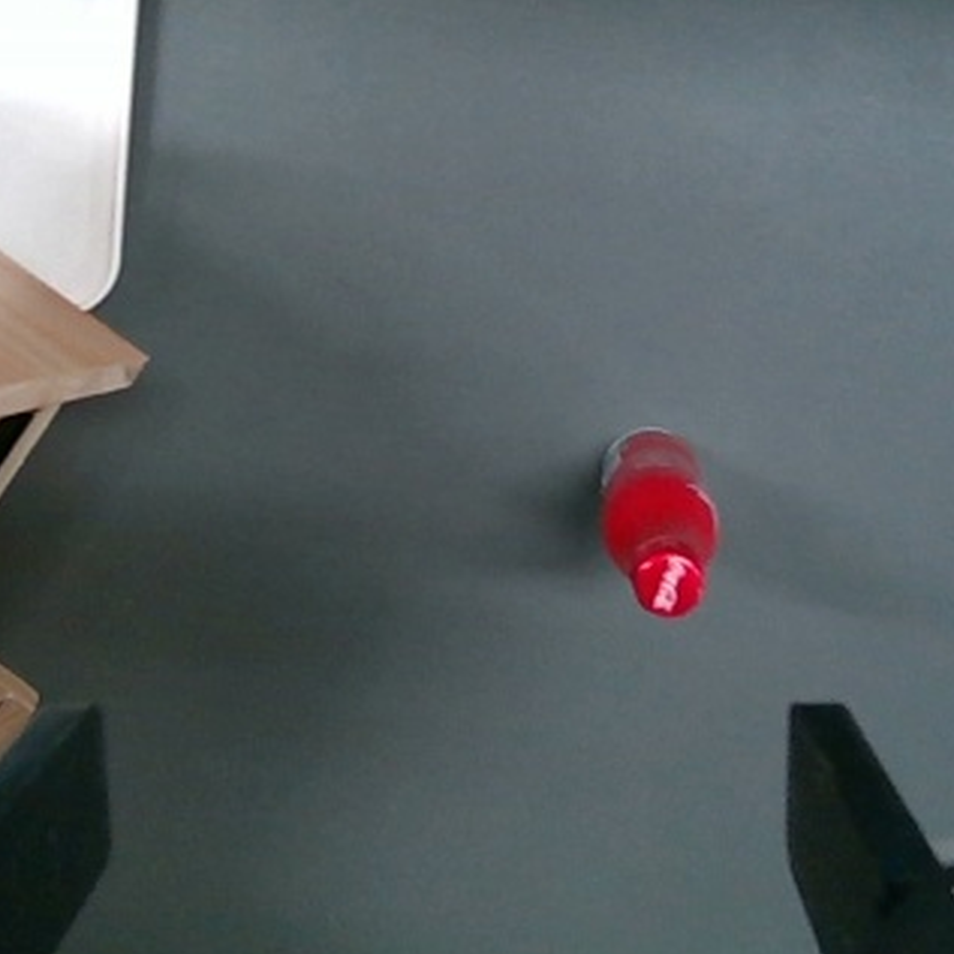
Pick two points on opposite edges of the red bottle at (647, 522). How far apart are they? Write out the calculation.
Physical span ≈ 4.9 cm
Endpoints: (603, 522), (717, 522)
Span in pixels = 717 - 603 = 114 px
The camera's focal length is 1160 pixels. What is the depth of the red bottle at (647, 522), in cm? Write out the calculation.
Depth = focal length · physical span / span in pixels = 1160 · 4.9 / 114 = 49.9 cm
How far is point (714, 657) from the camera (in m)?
0.64
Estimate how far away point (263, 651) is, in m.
0.66
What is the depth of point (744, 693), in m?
0.64
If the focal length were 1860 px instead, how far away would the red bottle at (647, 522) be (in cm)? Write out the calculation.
Depth = focal length · physical span / span in pixels = 1860 · 4.9 / 114 = 79.9 cm
